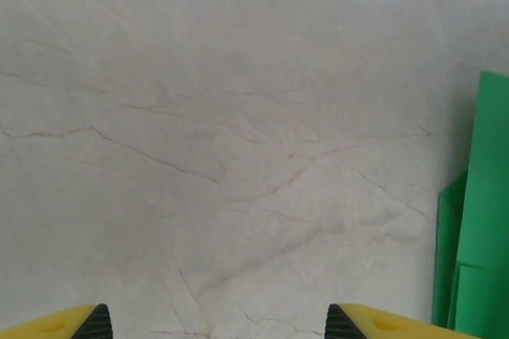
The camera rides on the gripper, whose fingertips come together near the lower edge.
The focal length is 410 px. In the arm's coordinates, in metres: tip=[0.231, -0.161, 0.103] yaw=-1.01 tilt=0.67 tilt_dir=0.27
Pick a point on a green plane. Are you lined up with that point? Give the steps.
Green plane: pixel (504, 221)
Spot straight below the gripper: (172, 288)
Gap right in the picture ≈ 0.158 m
Gap up in the picture ≈ 0.027 m
Picture right, in the arm's axes = (cos(yaw), sin(yaw)) = (cos(-1.01), sin(-1.01)) = (0.532, -0.847)
Picture up, in the arm's axes = (-sin(yaw), cos(yaw)) = (0.847, 0.532)
Move = gap right × picture right + gap up × picture up = 0.158 × (0.532, -0.847) + 0.027 × (0.847, 0.532) = (0.107, -0.119) m
Goal = tip + move = (0.231, -0.161) + (0.107, -0.119) = (0.338, -0.280) m
Length of the move = √(0.107² + (-0.119)²) = 0.160 m
Lined up (within 0.02 m)? 0.160 ≥ 0.02, so no
